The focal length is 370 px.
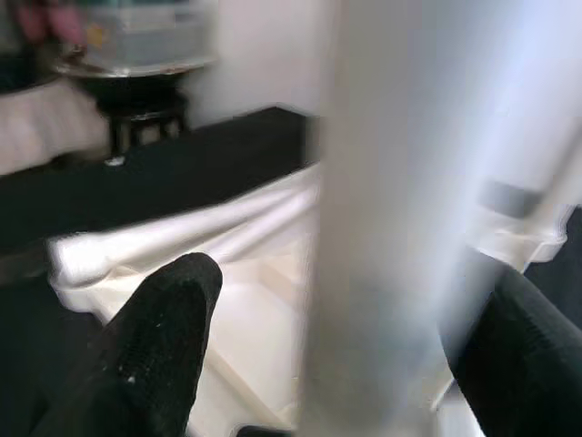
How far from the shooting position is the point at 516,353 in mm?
65

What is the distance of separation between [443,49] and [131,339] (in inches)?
2.78

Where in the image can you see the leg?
(390, 228)

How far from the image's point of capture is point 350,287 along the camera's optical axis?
2.71 inches

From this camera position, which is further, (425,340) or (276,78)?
(276,78)

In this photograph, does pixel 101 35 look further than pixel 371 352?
Yes

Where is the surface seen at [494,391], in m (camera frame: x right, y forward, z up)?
(0.038, 0.069, -0.033)

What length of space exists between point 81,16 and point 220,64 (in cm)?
32.2

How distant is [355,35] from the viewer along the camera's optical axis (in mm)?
66

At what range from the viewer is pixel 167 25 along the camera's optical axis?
34.63 inches

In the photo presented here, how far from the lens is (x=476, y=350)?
0.238ft

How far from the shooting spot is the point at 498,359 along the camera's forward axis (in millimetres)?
69

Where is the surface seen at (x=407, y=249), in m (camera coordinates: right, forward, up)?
(0.021, 0.065, -0.006)

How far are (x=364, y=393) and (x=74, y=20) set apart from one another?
102.1 centimetres

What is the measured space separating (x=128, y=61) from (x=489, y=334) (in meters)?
1.010

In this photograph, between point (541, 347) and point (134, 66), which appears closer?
point (541, 347)

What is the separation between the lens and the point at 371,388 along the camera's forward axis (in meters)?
0.077

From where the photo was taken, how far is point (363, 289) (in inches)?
2.67
